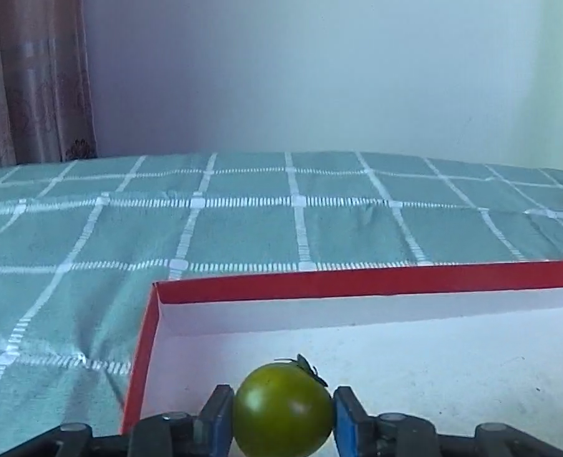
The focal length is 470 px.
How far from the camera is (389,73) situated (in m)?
1.001

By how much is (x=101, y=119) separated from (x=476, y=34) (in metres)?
0.973

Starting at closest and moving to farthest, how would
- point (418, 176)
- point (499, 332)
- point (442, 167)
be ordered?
point (499, 332) → point (418, 176) → point (442, 167)

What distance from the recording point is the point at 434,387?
0.703ft

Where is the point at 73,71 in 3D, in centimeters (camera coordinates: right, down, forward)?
(-55.3, -43.5, 111.7)

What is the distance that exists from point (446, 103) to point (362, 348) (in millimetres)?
899

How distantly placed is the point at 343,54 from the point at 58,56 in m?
0.726

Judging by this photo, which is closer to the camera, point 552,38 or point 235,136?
point 552,38

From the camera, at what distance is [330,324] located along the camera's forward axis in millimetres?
256

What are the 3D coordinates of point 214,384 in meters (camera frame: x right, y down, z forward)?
(-0.033, 0.076, 0.216)

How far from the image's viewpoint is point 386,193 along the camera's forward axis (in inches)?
18.05

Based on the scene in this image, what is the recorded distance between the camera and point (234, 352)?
237mm

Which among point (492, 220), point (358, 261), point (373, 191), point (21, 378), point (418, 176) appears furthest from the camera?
point (418, 176)

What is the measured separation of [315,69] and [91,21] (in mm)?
608

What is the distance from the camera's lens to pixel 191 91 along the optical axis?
1.114 m

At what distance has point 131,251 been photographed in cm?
33.7

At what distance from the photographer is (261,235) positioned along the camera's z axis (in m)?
0.366

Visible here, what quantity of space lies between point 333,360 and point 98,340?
0.132 metres

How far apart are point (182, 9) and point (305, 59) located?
327mm

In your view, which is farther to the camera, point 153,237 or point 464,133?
point 464,133

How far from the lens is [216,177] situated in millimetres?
487

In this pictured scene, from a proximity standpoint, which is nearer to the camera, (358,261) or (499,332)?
(499,332)

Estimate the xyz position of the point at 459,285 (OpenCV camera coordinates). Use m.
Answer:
(0.106, 0.032, 0.262)
